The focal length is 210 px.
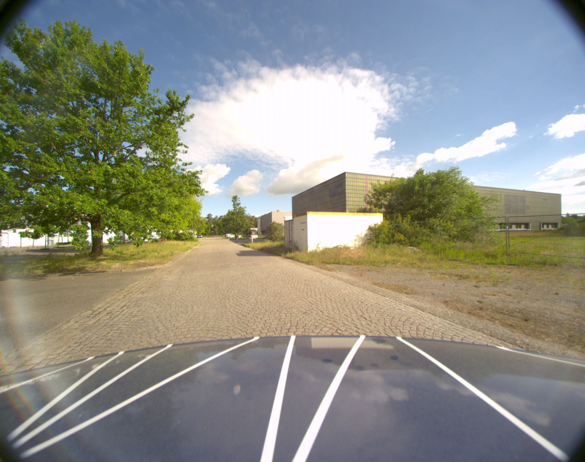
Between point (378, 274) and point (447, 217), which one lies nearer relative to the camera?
point (378, 274)

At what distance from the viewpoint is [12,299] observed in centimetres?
553

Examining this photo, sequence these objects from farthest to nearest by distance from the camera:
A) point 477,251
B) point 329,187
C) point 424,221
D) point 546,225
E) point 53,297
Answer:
point 546,225, point 329,187, point 424,221, point 477,251, point 53,297

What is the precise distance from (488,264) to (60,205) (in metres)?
16.6

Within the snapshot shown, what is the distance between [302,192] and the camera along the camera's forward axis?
45.9 meters

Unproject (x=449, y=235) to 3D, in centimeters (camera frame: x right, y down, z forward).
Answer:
(1186, 14, 1568)

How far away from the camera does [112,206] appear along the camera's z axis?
8764 mm

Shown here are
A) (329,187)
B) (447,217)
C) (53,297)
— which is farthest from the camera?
(329,187)

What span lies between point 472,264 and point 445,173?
11.5 metres

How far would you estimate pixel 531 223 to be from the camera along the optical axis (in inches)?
1940

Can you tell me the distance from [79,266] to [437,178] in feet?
78.4

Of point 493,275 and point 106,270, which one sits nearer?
point 493,275

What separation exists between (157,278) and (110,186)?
13.6ft

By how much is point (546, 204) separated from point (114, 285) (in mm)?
83450

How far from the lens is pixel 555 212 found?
53.5 m

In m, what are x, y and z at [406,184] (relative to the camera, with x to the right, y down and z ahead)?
(10.24, -4.43, 18.60)

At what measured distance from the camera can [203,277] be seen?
321 inches

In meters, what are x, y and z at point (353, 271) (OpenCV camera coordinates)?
(2.33, 1.48, 8.00)

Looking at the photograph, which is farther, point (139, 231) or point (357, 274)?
point (139, 231)

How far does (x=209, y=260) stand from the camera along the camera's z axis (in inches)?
526

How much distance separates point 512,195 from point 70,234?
69703mm

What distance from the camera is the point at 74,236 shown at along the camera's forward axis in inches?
284

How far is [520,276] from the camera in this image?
21.9 feet
